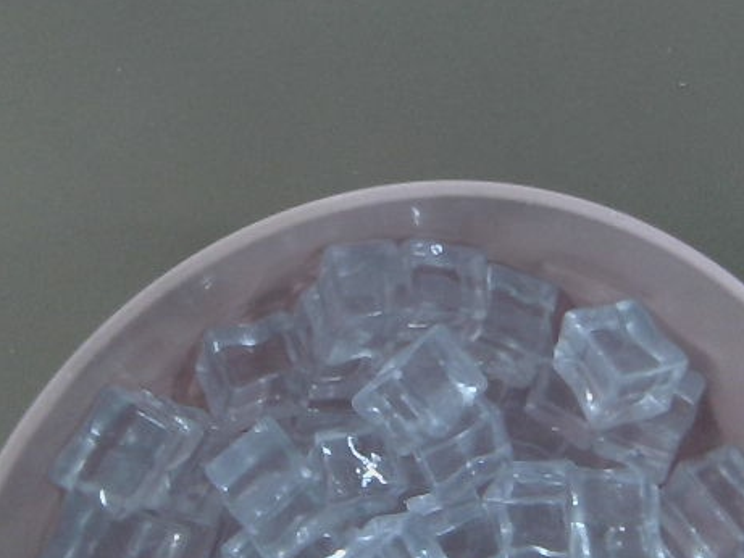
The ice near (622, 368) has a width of 2.5 cm.
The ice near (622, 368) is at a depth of 17.9 cm.
